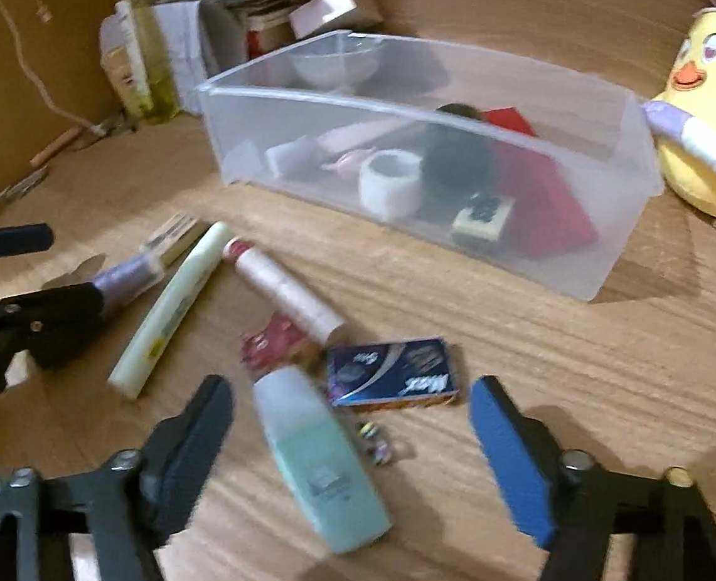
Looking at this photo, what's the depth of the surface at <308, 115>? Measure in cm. Approximately 18.6 cm.
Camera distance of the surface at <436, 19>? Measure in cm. Around 33.2 cm.
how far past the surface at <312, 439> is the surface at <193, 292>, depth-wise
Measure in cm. 5.8 cm.
